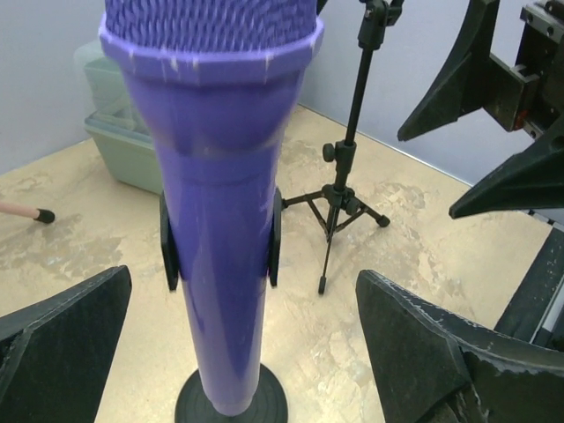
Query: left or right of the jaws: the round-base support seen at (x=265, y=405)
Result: right
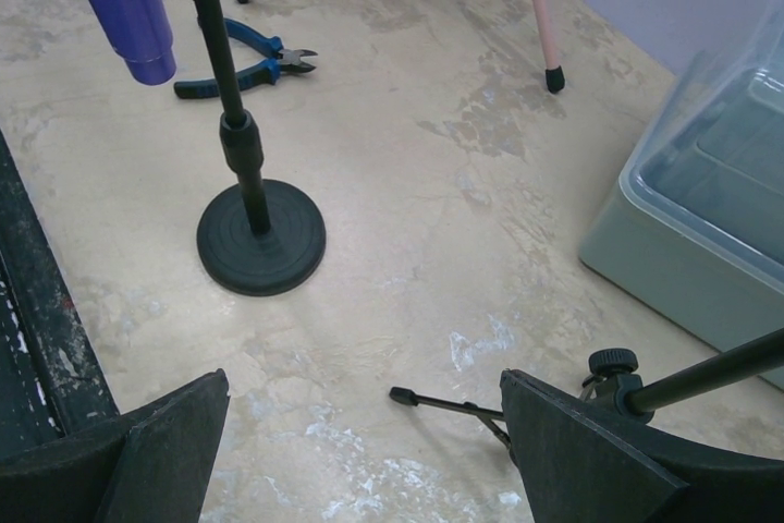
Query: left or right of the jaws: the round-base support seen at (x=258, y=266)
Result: left
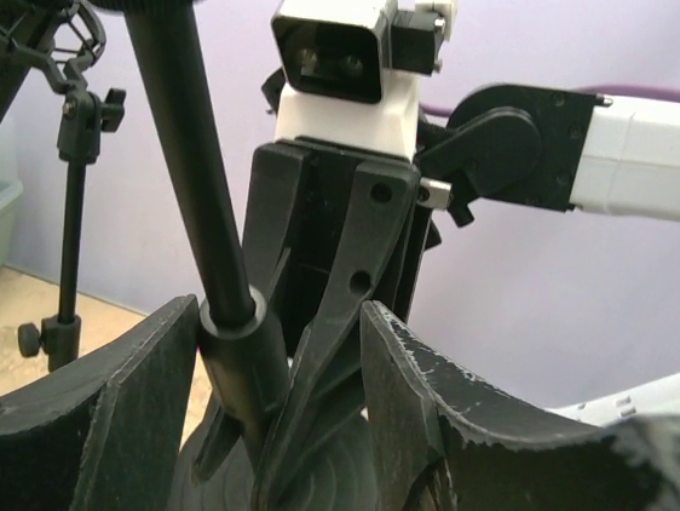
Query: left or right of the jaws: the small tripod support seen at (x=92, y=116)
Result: left
